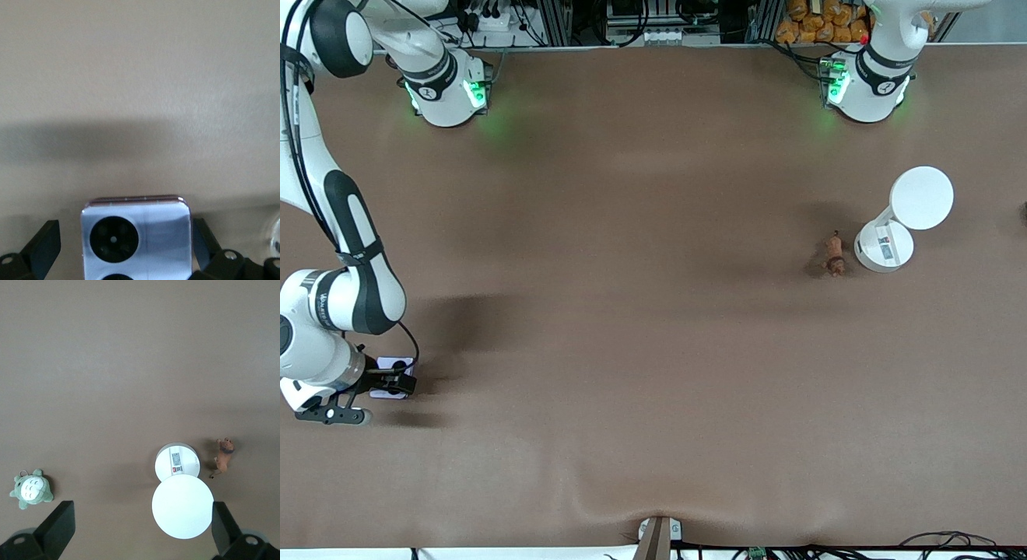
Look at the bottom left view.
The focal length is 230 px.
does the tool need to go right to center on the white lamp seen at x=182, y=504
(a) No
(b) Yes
b
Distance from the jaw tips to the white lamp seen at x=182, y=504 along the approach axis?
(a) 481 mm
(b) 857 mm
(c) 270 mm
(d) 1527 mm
c
